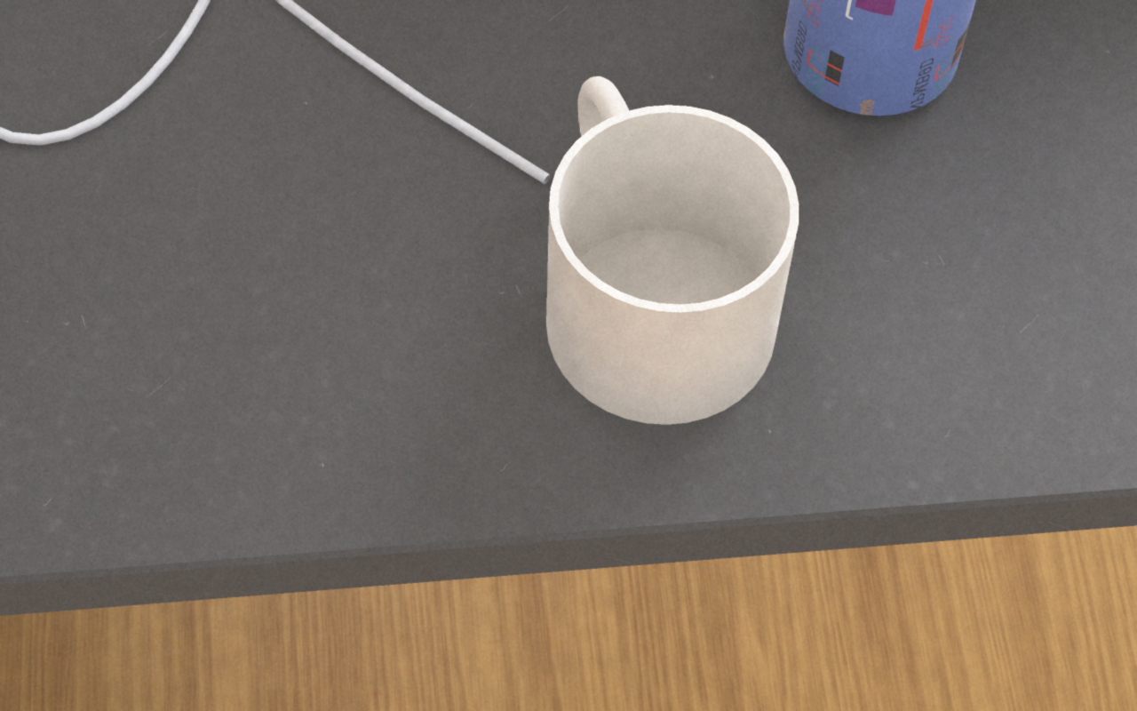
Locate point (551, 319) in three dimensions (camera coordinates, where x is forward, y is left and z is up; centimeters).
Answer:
(80.9, 0.6, 1.3)

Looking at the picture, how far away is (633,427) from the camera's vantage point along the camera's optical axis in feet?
2.66

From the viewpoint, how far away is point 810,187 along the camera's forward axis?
86.6cm

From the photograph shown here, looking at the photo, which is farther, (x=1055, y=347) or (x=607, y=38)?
(x=607, y=38)

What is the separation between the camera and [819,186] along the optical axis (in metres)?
0.87

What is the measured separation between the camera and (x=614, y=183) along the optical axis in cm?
81.5

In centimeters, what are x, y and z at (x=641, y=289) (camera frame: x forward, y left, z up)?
(83.5, -2.8, 2.5)

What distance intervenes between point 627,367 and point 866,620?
3.255 ft

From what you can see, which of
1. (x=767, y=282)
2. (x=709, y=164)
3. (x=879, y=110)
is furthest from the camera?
(x=879, y=110)

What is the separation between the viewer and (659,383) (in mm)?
785

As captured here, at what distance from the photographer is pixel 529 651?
5.606 feet

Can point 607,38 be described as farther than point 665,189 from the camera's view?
Yes

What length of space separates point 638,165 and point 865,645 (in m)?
0.97

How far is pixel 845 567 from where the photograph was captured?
175.1 centimetres

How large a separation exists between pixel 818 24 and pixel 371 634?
37.90 inches

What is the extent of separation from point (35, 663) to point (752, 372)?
1033 millimetres

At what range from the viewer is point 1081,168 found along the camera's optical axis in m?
0.87

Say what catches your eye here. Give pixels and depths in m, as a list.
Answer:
- mug [666,243]: 0.846 m
